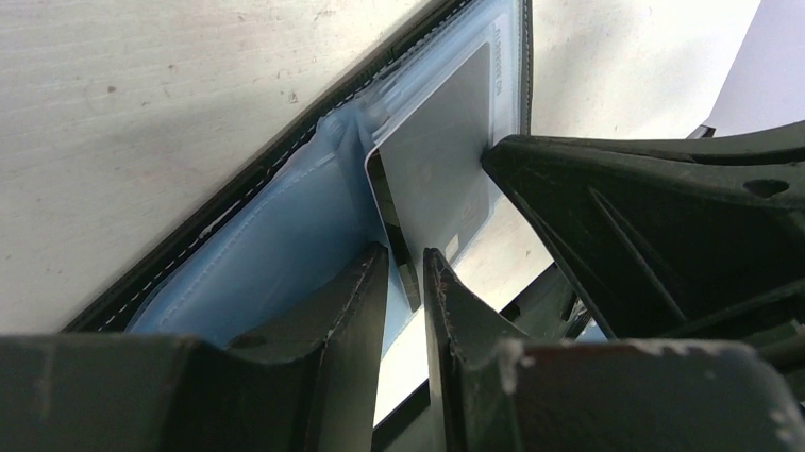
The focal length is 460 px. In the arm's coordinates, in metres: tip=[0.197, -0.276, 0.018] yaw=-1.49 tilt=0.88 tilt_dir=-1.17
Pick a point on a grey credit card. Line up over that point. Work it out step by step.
Grey credit card: at (438, 155)
Where the gripper would land: (401, 253)
Error right in the image ≈ 0.019 m
Error up in the image ≈ 0.029 m
Image right, in the arm's axes = (cos(yaw), sin(yaw)) = (cos(-1.49), sin(-1.49)) = (0.081, -0.997)
Image up, in the arm's axes = (-sin(yaw), cos(yaw)) = (0.997, 0.081)
Move = error right * image right + error up * image up = 0.019 * (0.081, -0.997) + 0.029 * (0.997, 0.081) = (0.030, -0.017) m
Target = tip + move = (0.197, -0.276) + (0.030, -0.017) = (0.227, -0.293) m
Length of the move = sqrt(0.030^2 + (-0.017)^2) = 0.034 m
Lined up to begin with (within 0.02 m)? 0.034 >= 0.02, so no
